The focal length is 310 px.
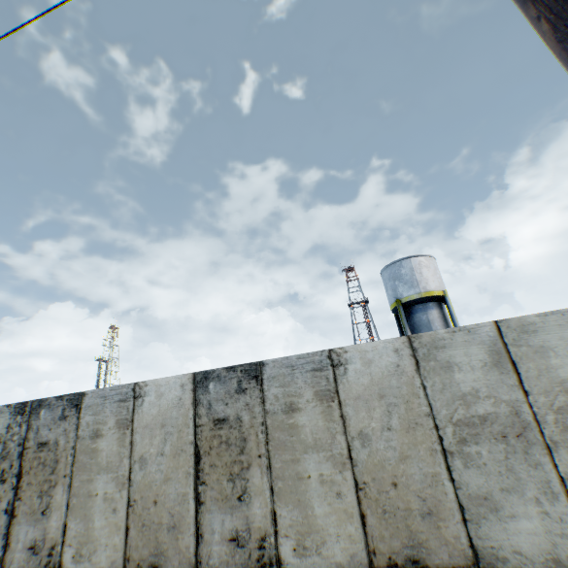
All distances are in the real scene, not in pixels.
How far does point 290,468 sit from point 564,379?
3.88 meters

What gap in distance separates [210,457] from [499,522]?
3.93m

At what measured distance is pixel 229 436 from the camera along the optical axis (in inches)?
197

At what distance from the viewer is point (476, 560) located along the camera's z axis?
12.4 ft

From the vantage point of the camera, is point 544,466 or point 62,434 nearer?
point 544,466

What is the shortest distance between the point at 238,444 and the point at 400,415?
2.51 metres

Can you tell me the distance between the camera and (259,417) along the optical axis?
196 inches

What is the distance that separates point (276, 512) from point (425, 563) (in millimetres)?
1938

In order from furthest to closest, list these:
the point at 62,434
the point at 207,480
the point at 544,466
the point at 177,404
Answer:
the point at 62,434, the point at 177,404, the point at 207,480, the point at 544,466

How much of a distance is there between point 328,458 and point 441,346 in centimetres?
233

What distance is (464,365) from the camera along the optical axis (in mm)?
4506

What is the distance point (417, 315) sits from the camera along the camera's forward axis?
22.1 m

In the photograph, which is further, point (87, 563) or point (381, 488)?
point (87, 563)

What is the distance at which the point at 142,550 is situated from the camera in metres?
4.74

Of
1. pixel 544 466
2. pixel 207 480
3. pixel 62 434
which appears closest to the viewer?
pixel 544 466

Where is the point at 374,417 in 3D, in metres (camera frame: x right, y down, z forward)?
(1.31, 1.93, 4.56)

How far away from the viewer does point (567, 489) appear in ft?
12.4

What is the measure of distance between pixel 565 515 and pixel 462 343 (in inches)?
83.8

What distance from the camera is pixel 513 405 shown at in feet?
13.8

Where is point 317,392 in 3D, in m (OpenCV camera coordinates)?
(0.53, 1.69, 4.88)

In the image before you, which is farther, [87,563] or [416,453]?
[87,563]

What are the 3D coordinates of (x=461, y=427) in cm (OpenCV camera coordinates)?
(238, 192, 426)

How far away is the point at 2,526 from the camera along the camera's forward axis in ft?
17.9
